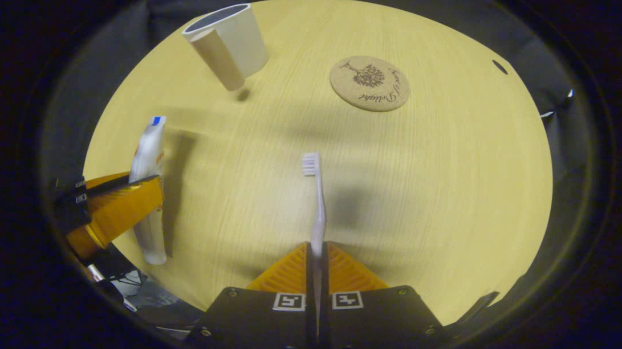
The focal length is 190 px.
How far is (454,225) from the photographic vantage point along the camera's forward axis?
0.138 m

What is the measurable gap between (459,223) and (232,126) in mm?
263

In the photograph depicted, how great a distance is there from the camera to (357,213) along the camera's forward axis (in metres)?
0.149

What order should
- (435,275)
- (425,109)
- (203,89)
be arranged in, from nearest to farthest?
(435,275), (425,109), (203,89)

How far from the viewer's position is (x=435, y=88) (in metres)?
0.165

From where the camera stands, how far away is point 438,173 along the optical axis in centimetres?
14.9

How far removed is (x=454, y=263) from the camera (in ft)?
0.425

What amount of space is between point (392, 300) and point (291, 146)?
0.495ft

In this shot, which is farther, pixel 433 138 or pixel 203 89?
pixel 203 89

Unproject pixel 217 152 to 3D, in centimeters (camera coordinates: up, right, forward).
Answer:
(2.4, -9.5, 16.8)

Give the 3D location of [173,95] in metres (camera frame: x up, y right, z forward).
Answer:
(0.129, -0.206, 0.190)

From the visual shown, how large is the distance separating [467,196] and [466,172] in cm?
2.9

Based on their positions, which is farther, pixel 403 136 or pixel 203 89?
pixel 203 89

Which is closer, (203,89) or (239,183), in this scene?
(239,183)

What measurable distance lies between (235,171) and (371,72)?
0.621 feet

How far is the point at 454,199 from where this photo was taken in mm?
143

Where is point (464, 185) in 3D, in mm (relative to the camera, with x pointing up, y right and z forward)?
(-15, 161, 144)

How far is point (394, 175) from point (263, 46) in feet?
0.705

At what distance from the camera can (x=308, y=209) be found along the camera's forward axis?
0.153 m

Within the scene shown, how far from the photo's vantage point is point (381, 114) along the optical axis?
0.536 ft

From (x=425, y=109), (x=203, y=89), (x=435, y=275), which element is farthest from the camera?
(x=203, y=89)

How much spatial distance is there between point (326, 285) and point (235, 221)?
10.7cm

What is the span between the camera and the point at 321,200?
151mm
